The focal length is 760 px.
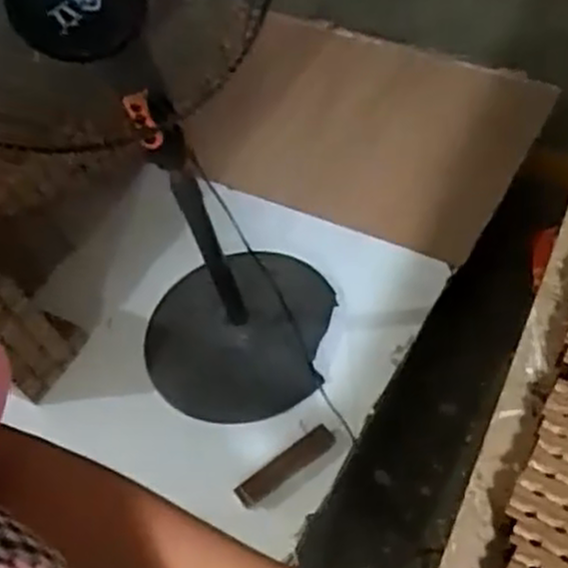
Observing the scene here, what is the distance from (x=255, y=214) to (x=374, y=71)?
44.3 cm

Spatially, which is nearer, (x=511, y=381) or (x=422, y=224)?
(x=511, y=381)

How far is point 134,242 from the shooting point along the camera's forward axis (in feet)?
4.979

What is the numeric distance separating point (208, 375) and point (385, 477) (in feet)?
1.202

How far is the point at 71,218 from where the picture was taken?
1.529 meters

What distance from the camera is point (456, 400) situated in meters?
1.343

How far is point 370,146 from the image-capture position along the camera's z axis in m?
1.695

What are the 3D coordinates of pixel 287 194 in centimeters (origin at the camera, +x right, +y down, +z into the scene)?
(1.3, -20.4, 174.4)

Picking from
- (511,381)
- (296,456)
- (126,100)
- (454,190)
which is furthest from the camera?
(454,190)

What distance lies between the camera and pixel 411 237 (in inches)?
64.86

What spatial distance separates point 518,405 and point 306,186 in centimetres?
124.3

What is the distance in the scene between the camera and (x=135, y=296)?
152.4 cm

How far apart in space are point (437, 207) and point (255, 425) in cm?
64.9

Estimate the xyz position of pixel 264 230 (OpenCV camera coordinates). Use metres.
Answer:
(-0.035, -0.104, 1.499)

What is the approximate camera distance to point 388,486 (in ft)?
4.273

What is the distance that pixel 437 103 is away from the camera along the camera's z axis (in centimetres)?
163.8

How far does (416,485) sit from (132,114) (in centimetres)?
75.3

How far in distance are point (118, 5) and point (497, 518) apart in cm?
57.4

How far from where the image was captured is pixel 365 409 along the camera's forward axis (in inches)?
49.32

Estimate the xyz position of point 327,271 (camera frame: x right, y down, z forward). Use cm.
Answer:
(8.6, -2.4, 144.6)

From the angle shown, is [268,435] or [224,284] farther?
[224,284]

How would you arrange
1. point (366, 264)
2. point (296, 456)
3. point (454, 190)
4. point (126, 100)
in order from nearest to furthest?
point (126, 100) → point (296, 456) → point (366, 264) → point (454, 190)

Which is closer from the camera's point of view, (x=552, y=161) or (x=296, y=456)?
(x=296, y=456)
